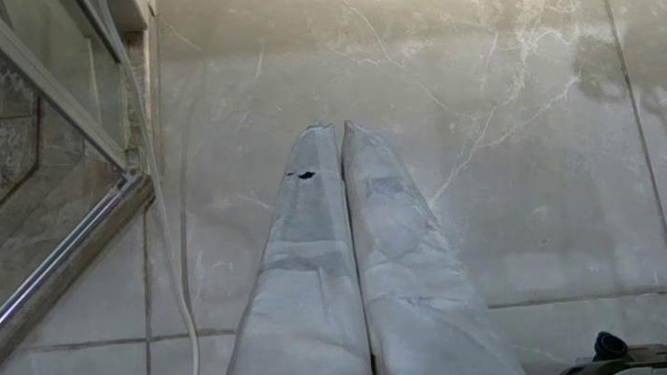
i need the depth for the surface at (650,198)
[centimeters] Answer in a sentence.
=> The camera is separated from the surface at (650,198) by 71 centimeters.
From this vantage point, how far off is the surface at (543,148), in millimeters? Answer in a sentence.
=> The camera sees the surface at (543,148) at a depth of 717 millimeters.
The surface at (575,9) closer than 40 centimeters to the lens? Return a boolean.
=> false
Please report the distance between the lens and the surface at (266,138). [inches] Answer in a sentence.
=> The estimated depth of the surface at (266,138) from the camera is 27 inches.
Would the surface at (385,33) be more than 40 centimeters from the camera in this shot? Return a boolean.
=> true
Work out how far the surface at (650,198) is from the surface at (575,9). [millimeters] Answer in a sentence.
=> The actual distance between the surface at (650,198) and the surface at (575,9) is close to 241 millimeters.
